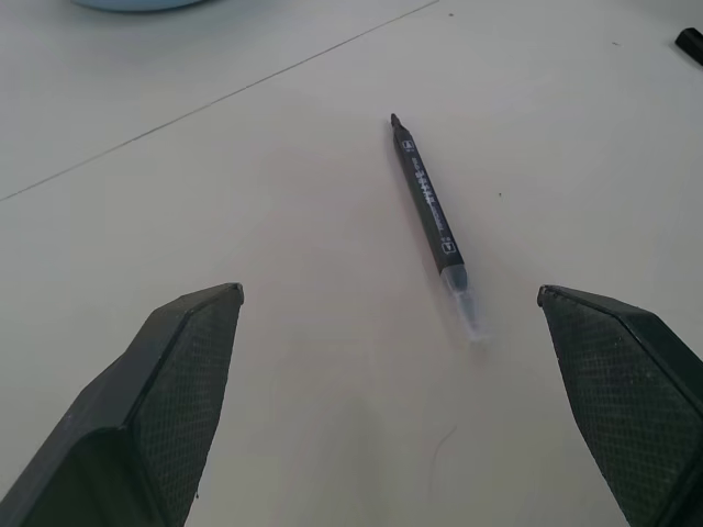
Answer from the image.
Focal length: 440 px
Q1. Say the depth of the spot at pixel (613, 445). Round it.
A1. Roughly 7 centimetres.

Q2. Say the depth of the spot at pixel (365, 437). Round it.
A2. Roughly 13 centimetres.

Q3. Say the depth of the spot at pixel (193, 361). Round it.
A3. Roughly 7 centimetres.

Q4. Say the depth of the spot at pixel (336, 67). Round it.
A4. Roughly 26 centimetres.

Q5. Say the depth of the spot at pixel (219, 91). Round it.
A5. Roughly 25 centimetres.

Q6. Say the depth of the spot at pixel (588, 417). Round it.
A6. Roughly 8 centimetres.

